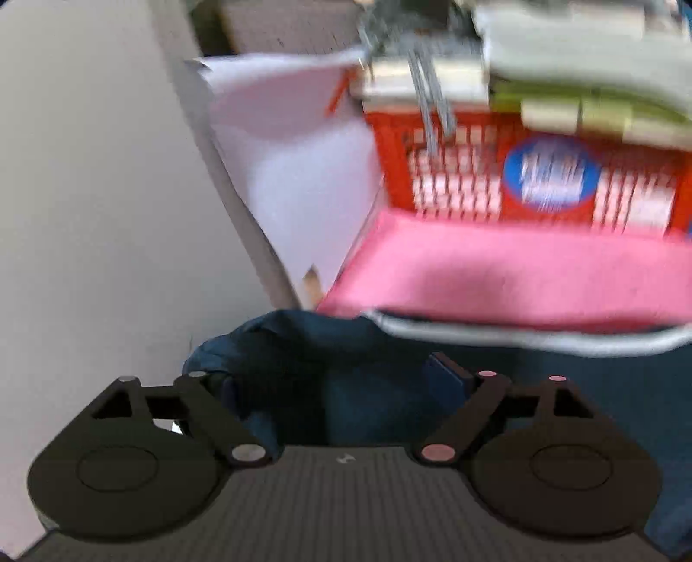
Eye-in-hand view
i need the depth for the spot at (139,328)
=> 0.143m.
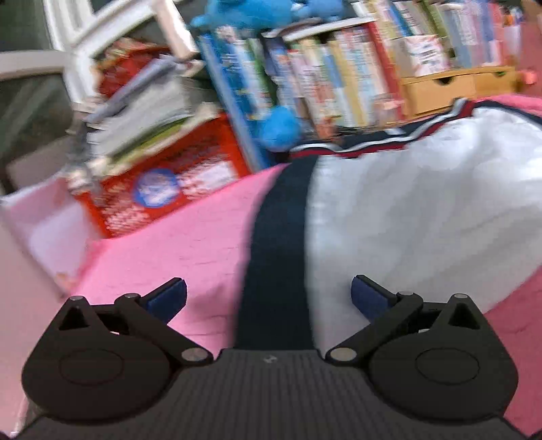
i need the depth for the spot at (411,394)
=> 0.040m.
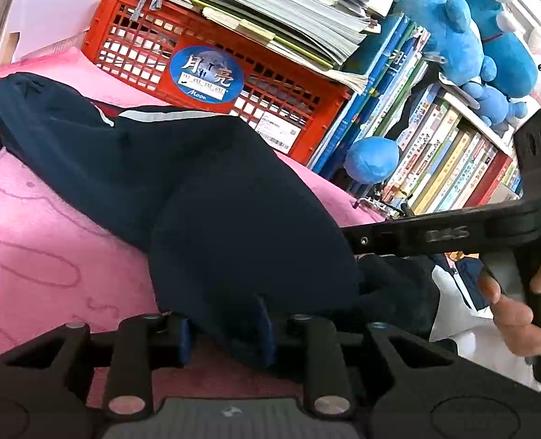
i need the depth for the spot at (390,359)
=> 0.075m.
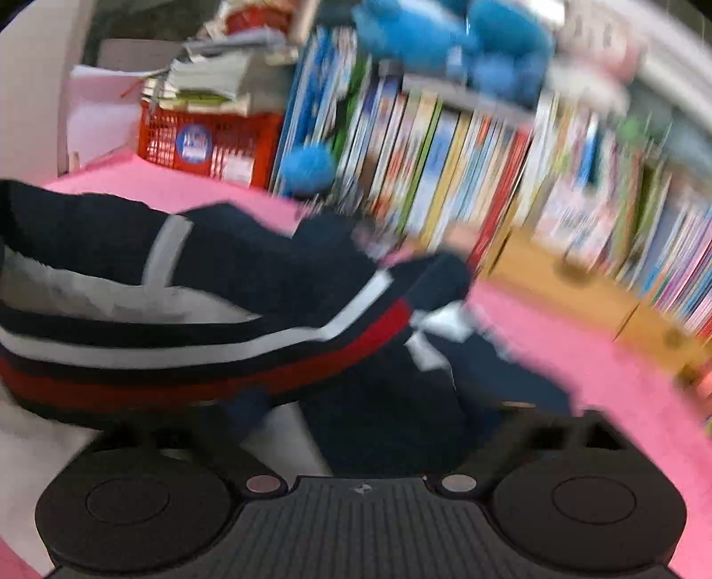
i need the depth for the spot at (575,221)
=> 0.384m.
